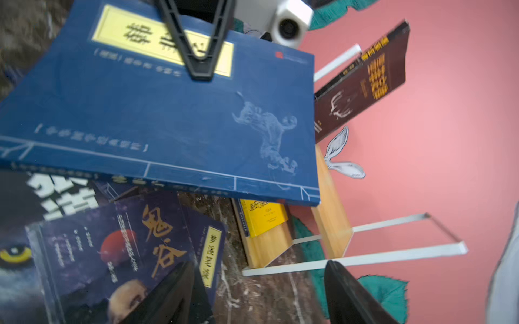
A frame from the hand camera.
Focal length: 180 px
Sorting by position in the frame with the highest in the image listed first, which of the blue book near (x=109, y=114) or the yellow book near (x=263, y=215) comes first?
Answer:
The blue book.
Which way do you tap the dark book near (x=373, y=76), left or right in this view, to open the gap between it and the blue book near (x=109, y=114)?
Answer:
Right.
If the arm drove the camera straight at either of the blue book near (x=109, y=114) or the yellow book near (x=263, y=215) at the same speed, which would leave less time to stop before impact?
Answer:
The blue book.
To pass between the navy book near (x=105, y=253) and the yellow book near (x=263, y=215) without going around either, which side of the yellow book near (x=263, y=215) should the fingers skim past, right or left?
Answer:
Left.
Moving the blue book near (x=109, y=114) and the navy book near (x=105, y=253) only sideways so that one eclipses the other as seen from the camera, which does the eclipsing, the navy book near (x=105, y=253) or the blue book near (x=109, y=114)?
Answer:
The blue book.
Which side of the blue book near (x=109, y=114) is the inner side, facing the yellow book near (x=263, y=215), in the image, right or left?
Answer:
Right.
